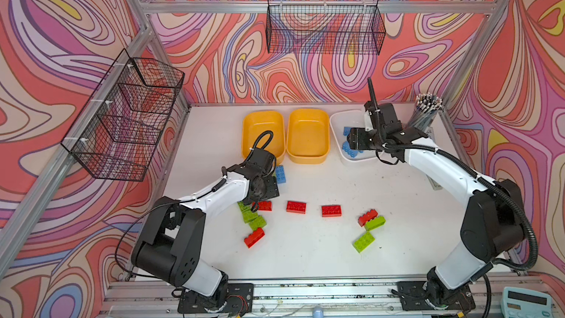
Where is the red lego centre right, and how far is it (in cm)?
(327, 211), 90.1 cm
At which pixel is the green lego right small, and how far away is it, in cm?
(377, 222), 86.7 cm
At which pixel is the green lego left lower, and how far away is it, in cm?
(259, 222), 86.9 cm
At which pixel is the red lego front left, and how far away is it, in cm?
(253, 239), 82.4 cm
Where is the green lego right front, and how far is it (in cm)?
(363, 242), 83.4 cm
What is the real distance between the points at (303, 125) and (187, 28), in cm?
58.0
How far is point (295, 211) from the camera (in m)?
0.908
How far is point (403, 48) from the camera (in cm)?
108.4
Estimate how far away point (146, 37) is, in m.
0.936
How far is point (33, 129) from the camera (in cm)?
56.3
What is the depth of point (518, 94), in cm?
84.8
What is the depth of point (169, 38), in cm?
102.5
